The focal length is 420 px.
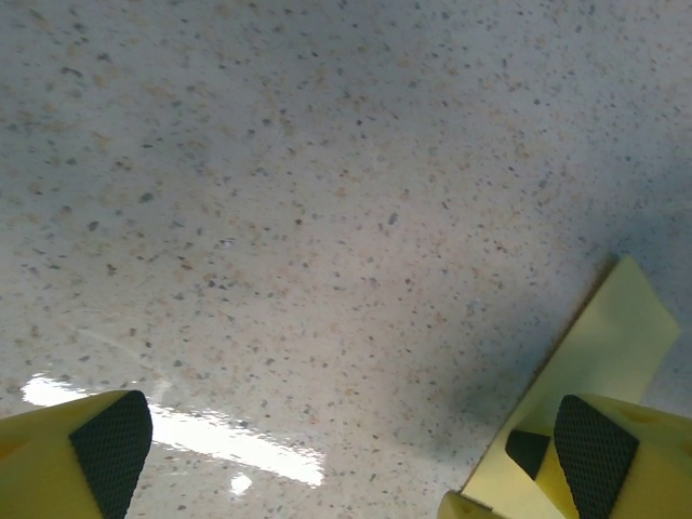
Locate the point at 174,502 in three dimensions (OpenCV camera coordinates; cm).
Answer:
(-6.8, 9.7, 16.5)

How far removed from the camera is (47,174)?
0.129 metres

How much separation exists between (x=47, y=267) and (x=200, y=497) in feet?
0.352

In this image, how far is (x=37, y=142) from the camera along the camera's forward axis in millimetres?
127

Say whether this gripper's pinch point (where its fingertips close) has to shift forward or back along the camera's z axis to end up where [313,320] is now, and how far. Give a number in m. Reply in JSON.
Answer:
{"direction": "forward", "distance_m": 0.080}

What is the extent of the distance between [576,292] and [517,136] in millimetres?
97

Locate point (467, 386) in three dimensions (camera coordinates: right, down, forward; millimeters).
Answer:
(62, 65, 214)

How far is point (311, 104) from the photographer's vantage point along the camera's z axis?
15.6cm

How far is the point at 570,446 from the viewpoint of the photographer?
0.088 m

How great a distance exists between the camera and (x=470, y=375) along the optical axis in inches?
8.40

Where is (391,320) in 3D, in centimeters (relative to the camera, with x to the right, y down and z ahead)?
(2.0, 2.7, 18.8)

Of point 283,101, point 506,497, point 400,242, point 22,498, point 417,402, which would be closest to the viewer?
point 22,498

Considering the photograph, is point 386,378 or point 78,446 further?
point 386,378

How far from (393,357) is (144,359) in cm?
10.3

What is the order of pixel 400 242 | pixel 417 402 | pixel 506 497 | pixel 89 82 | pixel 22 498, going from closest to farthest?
1. pixel 22 498
2. pixel 89 82
3. pixel 400 242
4. pixel 417 402
5. pixel 506 497

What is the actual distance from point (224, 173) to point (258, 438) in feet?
0.354

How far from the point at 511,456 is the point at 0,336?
0.790 ft

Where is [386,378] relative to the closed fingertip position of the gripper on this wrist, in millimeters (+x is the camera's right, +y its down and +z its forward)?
(17, 21, 100)

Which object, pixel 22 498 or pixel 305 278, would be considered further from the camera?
pixel 305 278

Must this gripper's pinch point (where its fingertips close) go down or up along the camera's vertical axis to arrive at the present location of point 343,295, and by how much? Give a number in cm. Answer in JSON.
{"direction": "up", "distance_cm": 1.9}

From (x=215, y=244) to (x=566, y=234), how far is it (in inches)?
6.96

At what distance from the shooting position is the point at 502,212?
0.659 feet

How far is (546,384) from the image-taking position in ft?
0.778

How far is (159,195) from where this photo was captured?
142 mm

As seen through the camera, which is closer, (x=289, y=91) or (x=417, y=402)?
(x=289, y=91)

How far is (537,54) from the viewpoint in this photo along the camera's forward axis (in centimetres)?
19.1

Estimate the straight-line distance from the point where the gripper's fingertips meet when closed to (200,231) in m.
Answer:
0.089
